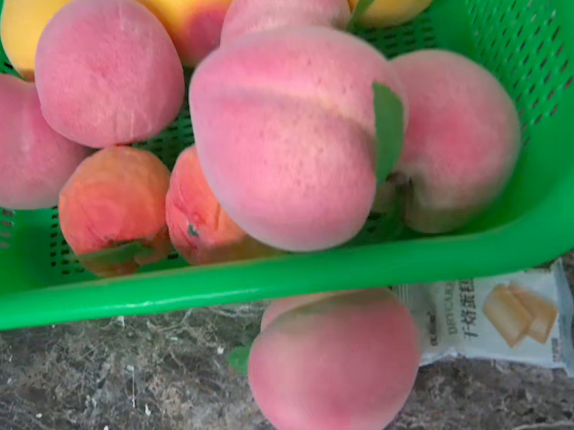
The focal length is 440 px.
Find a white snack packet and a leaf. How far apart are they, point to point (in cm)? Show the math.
White snack packet: at (502, 317), depth ~ 21.8 cm
Leaf: at (389, 108), depth ~ 13.8 cm
Gap in the image plane ~ 10.5 cm
Depth gap = 21.8 - 13.8 = 8.0 cm
Total distance = sqrt(gap in the image plane**2 + depth gap**2) = sqrt(10.5**2 + 8.0**2) = 13.2 cm
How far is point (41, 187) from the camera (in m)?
0.26
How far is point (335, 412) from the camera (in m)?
0.18
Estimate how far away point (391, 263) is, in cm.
15.5
